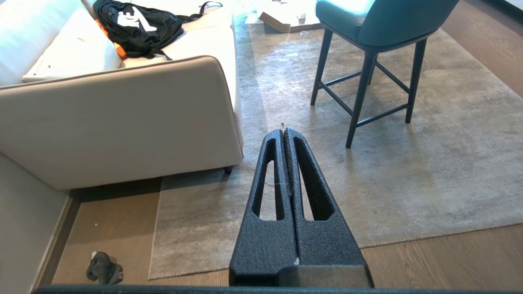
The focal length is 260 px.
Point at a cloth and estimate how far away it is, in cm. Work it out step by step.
Pixel: (104, 268)
Opposite edges: (89, 263), (123, 275)
Span in pixels = √((123 − 89)² + (275 − 263)²) = 36 px
True span ≈ 13.4 cm
Distance = focal length × true span ÷ span in pixels = 260 × 13.4 ÷ 36 = 96.8 cm
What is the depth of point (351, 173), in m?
1.234
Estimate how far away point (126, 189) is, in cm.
130.5
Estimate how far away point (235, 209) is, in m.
1.174
